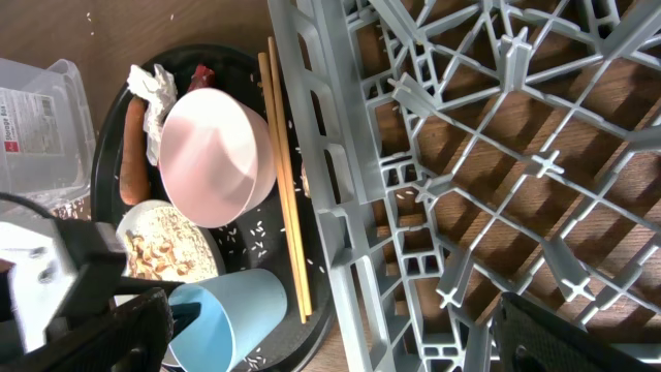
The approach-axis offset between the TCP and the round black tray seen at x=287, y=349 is 0.16 meters.
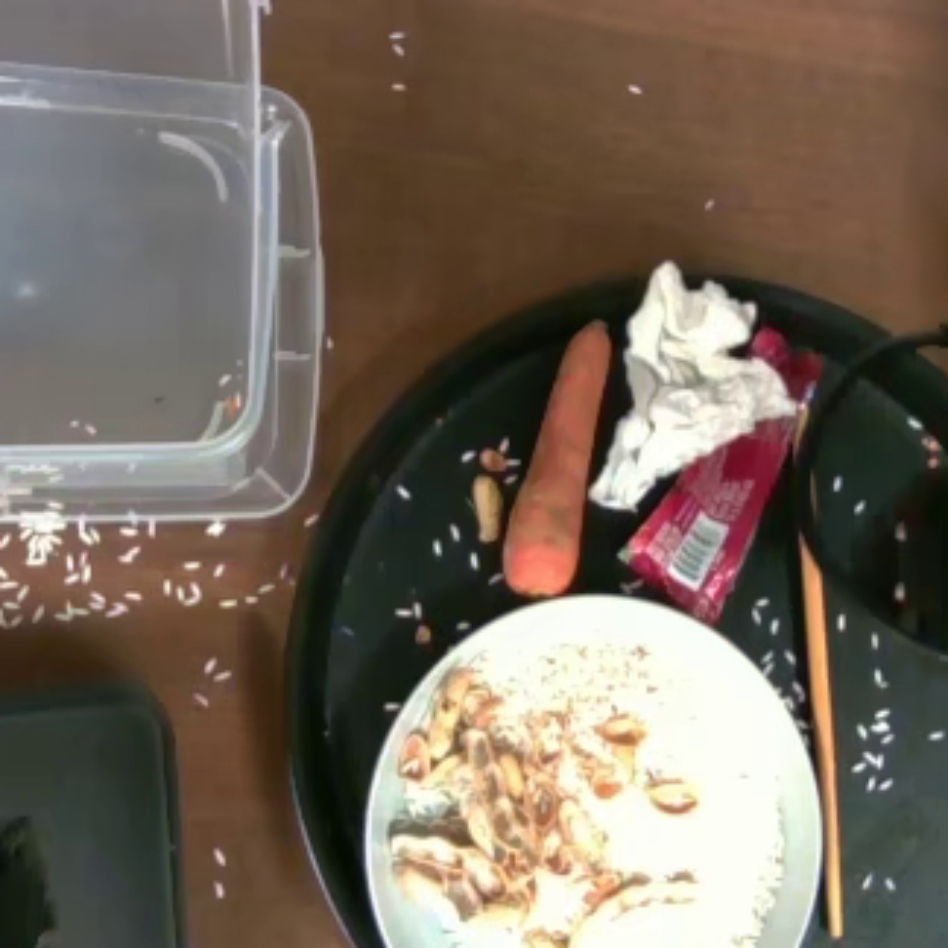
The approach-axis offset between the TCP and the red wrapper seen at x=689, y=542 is 0.30 meters.
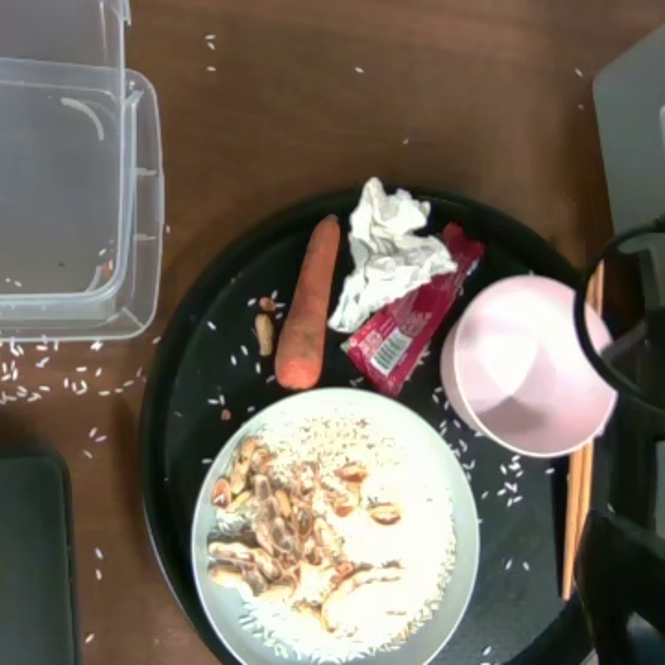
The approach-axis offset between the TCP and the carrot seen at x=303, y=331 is 0.28 meters.
